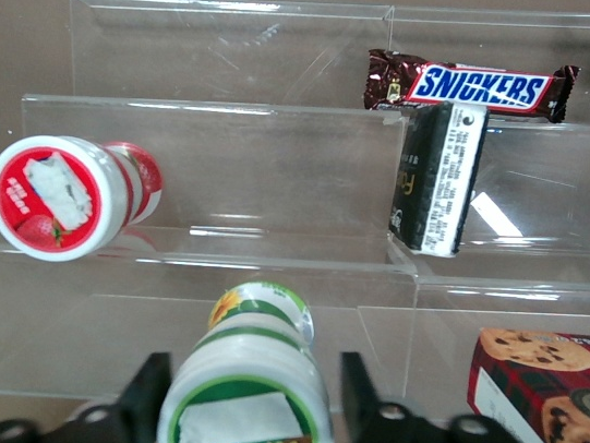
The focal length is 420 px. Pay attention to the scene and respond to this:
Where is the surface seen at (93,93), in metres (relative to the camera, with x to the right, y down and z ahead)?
(-0.162, -0.103, 0.332)

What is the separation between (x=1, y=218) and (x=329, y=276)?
0.152 meters

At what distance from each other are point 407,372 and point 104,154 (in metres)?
0.185

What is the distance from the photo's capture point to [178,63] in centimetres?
32.9

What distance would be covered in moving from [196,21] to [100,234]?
0.218 metres

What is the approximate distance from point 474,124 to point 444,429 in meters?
0.145

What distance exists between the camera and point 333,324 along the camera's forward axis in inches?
8.83

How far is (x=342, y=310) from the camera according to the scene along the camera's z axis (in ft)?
0.730

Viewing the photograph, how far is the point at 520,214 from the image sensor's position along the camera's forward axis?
34.0 cm

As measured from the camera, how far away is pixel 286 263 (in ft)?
0.696

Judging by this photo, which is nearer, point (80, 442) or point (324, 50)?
point (80, 442)

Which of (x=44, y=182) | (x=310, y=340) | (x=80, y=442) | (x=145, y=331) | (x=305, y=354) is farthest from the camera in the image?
(x=145, y=331)

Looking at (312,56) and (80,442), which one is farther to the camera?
(312,56)

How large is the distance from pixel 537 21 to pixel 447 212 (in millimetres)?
224

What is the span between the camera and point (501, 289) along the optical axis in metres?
0.214

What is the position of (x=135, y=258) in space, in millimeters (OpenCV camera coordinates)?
(-85, 19, 220)

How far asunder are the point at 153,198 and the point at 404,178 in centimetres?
14.3

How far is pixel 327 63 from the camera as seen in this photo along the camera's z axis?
331 millimetres

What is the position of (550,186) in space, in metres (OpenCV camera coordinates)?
(0.203, -0.028, 0.337)

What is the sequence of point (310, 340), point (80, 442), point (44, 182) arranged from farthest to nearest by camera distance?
point (310, 340), point (44, 182), point (80, 442)

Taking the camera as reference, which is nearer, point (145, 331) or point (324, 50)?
point (145, 331)

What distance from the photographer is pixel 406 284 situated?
0.216 metres

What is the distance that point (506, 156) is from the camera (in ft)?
1.096
